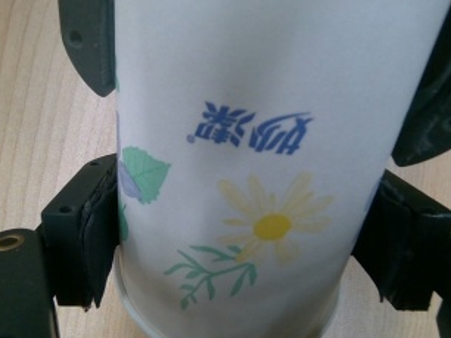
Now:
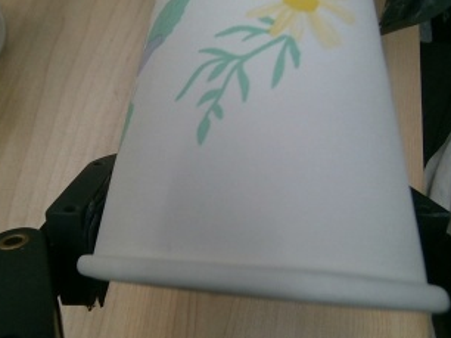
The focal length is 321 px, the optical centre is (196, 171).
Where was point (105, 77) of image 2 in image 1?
[56, 19]
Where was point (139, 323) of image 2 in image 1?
[118, 328]
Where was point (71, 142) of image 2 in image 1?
[20, 111]
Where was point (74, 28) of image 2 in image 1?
out of view
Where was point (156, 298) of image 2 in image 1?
hidden
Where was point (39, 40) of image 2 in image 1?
out of view
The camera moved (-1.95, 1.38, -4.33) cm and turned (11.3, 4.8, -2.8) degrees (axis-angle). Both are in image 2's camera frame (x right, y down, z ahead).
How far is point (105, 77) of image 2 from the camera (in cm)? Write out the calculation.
Same point in image 1: (56, 19)
Lens distortion: small
Without the rotation = (56, 19) rotated by (-11.3, -4.8, 2.8) degrees = (40, 80)
Disparity in x = 40 − 105 = -65 px
Pixels from centre = 40 − 196 = -156 px
Depth = (focal length × move right − pixels from centre × move ahead) ÷ disparity = (321 × (-1.95) − (-156) × (-4.33)) ÷ (-65) = (-625.95 − 675.48) ÷ (-65) = -1301.43 ÷ (-65) = 20.0 cm
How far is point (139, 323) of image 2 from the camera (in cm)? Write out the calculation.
Same point in image 1: (118, 328)
Lens distortion: small
Without the rotation = (118, 328) rotated by (-11.3, -4.8, 2.8) degrees = (66, 417)
Disparity in y = 417 − 323 = 94 px
Pixels from centre = 417 − 171 = 246 px
Depth = (focal length × move down − pixels from centre × move ahead) ÷ disparity = (321 × 1.38 − 246 × (-4.33)) ÷ 94 = (442.98 − (-1065.18)) ÷ 94 = 1508.16 ÷ 94 = 16.0 cm
